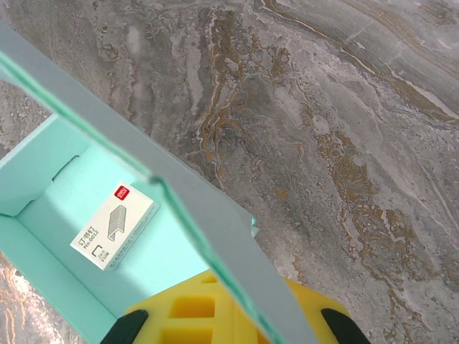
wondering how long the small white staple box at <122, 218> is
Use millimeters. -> roughly 54 mm
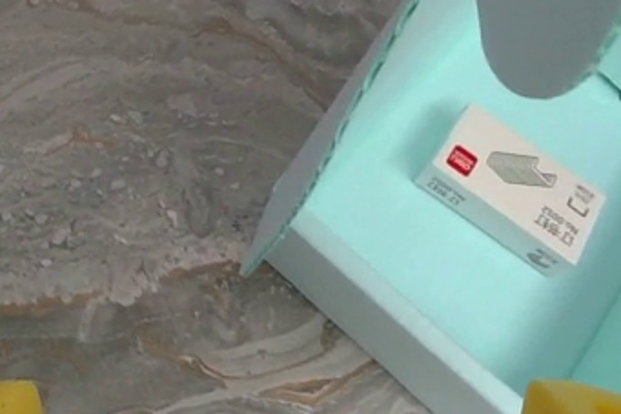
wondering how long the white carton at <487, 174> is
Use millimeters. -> roughly 53 mm
